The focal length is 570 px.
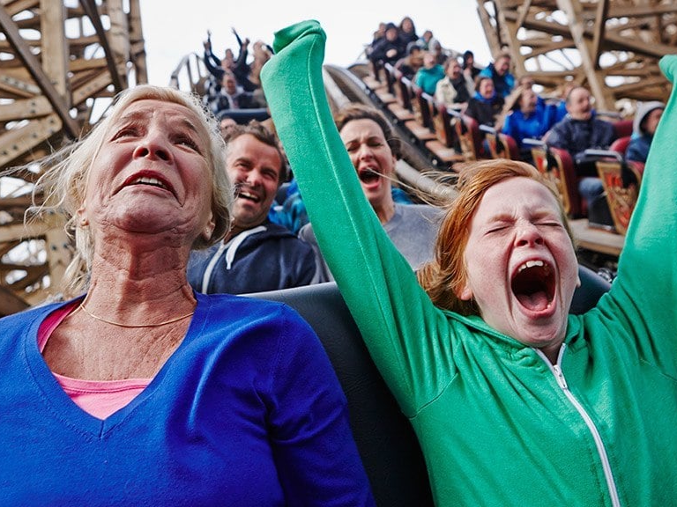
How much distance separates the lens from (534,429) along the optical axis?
72 cm

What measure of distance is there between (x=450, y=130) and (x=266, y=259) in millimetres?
4702

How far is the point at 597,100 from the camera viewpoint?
17.9ft

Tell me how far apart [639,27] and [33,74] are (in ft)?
28.4

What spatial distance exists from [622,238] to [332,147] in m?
2.62

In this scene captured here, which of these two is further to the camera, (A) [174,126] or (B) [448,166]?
(B) [448,166]

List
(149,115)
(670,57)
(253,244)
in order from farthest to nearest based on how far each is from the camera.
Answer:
(253,244) > (670,57) > (149,115)

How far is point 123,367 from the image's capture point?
2.37 ft

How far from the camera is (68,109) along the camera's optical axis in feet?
9.56

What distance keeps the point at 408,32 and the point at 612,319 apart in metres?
8.80

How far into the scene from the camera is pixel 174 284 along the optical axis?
0.85 metres

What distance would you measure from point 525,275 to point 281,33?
57 centimetres

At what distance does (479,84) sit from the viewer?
6.40 meters

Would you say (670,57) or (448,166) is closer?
(670,57)

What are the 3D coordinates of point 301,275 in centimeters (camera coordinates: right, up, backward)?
(-10, -6, -146)

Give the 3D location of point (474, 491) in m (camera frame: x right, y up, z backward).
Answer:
(0.17, -0.30, -0.72)

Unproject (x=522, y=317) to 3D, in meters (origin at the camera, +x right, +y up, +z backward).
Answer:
(0.26, -0.09, -0.80)

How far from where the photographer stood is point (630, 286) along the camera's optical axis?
35.3 inches

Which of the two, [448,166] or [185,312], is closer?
[185,312]

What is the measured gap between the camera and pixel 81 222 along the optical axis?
906 millimetres

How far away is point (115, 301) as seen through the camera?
812 millimetres

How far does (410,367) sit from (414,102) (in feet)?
22.0

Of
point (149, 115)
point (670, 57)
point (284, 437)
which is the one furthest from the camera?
point (670, 57)
